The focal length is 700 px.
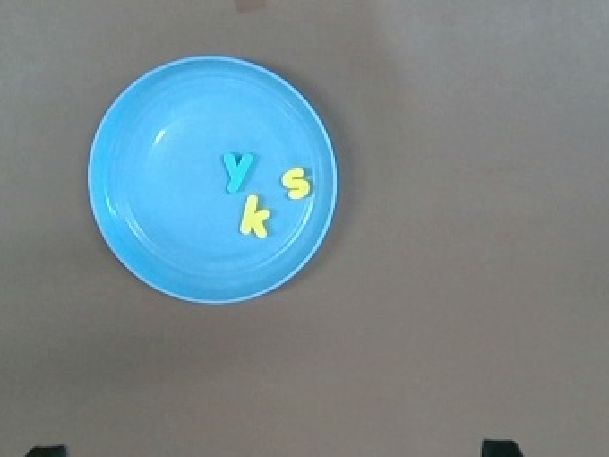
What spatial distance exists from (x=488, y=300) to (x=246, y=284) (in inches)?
8.03

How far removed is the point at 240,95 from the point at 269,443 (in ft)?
0.992

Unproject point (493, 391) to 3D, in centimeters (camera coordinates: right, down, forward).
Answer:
(16.4, 14.1, 60.3)

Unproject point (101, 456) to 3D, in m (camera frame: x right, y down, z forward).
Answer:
(-0.179, 0.200, 0.626)

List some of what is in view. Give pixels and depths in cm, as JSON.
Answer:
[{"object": "blue plate", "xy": [158, 171], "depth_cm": 56.9}]

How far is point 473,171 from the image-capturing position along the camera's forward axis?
567mm

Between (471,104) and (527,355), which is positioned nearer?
(471,104)

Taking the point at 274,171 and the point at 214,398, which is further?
the point at 214,398

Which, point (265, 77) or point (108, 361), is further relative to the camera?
point (108, 361)

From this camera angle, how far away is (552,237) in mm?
575

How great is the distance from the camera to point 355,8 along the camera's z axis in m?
0.544

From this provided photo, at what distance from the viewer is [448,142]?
56.3cm

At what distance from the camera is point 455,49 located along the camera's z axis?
0.548 meters

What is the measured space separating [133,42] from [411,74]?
8.86 inches

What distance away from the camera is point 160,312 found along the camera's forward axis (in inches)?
23.56

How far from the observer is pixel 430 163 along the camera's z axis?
567 millimetres

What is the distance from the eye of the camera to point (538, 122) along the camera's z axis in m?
0.557

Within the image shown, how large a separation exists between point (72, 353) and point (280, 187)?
23.3 cm
